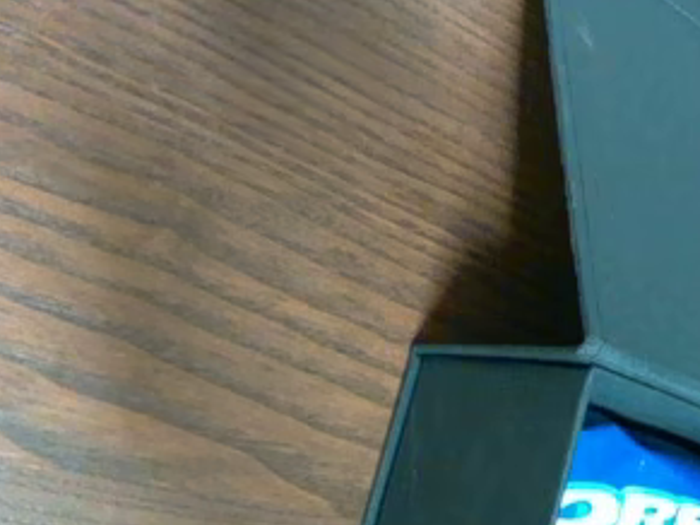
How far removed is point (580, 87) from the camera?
239 millimetres

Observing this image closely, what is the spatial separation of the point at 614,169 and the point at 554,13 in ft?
0.201

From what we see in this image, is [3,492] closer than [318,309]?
Yes

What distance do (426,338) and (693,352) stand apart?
8.7 cm

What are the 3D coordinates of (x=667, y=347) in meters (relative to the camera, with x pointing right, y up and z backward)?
(0.082, -0.022, -0.197)

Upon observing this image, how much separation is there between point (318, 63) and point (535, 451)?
0.135 m

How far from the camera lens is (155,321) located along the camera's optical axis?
221 mm

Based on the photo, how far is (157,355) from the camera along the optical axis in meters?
0.220

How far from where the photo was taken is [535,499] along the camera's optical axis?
184 mm

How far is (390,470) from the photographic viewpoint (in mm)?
245

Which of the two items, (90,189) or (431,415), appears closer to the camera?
(90,189)

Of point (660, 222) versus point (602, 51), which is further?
point (602, 51)

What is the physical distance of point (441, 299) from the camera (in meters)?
0.263

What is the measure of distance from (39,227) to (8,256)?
1.1 cm

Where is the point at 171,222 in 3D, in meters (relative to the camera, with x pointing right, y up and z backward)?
(-0.050, 0.011, -0.225)

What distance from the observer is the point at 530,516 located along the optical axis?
0.183 m

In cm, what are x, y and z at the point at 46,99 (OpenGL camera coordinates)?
(-7.9, 4.2, -21.3)

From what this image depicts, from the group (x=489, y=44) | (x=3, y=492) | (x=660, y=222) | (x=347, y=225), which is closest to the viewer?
(x=3, y=492)

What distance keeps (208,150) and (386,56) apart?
6.9 cm

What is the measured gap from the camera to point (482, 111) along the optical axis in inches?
10.82

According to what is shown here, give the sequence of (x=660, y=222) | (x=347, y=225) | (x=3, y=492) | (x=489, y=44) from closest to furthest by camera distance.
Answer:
(x=3, y=492), (x=660, y=222), (x=347, y=225), (x=489, y=44)

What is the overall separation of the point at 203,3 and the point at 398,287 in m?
0.103

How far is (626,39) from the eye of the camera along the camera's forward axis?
0.275 m
